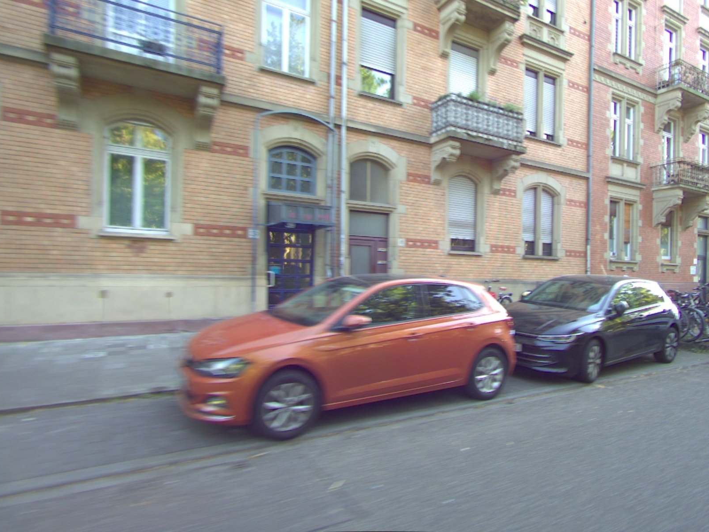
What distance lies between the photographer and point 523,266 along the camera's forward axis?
13.3 meters

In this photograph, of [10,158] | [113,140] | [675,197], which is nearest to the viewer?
[10,158]

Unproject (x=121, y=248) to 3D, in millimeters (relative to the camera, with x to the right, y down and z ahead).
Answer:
(-4309, -316, 8398)

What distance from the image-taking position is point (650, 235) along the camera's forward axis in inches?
658

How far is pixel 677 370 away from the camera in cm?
668

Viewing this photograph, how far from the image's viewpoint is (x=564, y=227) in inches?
563

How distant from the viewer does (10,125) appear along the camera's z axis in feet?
25.2

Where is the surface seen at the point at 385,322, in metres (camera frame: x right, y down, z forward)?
(0.33, 0.56, 4.53)

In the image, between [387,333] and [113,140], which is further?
[113,140]

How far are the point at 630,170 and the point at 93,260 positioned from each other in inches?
692

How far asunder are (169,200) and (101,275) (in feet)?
5.94

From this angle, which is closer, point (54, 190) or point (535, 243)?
point (54, 190)

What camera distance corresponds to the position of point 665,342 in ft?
25.1

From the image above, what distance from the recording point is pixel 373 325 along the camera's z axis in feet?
14.6

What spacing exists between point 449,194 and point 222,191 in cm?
623

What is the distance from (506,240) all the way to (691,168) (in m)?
9.66

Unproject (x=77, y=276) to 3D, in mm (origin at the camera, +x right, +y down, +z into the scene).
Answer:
(-4856, 186, 8012)

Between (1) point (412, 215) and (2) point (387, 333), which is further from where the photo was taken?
(1) point (412, 215)

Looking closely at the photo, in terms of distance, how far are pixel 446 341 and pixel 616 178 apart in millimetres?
14081

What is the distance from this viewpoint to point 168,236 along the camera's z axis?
28.7 feet

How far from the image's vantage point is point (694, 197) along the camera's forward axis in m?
17.1

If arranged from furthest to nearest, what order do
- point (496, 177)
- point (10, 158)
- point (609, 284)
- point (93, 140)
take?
1. point (496, 177)
2. point (93, 140)
3. point (10, 158)
4. point (609, 284)

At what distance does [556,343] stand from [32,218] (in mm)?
8642
